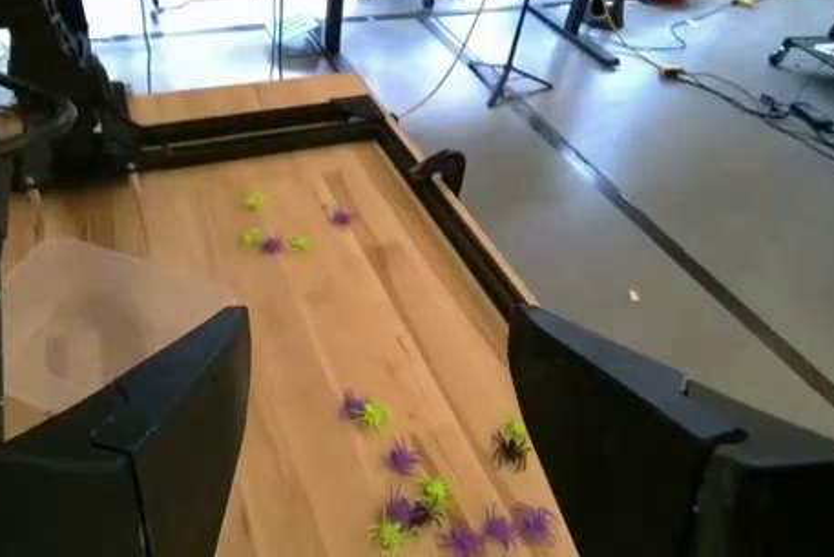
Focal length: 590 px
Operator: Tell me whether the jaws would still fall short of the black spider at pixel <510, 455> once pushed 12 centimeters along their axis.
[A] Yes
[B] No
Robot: [A] Yes
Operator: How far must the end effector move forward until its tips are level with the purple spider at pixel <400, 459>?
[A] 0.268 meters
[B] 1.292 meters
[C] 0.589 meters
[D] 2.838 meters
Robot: [A] 0.268 meters
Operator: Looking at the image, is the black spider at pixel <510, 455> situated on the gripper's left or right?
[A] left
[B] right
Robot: [B] right
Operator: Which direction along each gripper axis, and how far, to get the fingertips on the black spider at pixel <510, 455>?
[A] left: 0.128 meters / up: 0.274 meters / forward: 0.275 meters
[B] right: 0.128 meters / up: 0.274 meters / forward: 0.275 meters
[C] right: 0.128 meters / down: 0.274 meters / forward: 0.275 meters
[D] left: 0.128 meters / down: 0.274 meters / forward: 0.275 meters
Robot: [C] right: 0.128 meters / down: 0.274 meters / forward: 0.275 meters
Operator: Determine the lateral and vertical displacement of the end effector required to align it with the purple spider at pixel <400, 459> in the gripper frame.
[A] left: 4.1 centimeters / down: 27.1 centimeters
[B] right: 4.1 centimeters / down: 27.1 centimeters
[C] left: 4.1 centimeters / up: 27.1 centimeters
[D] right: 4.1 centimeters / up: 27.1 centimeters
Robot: [B] right: 4.1 centimeters / down: 27.1 centimeters
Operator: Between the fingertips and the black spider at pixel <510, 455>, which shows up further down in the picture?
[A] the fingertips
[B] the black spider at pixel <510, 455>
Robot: [B] the black spider at pixel <510, 455>
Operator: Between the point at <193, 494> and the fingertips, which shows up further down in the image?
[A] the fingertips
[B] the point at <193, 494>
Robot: [B] the point at <193, 494>
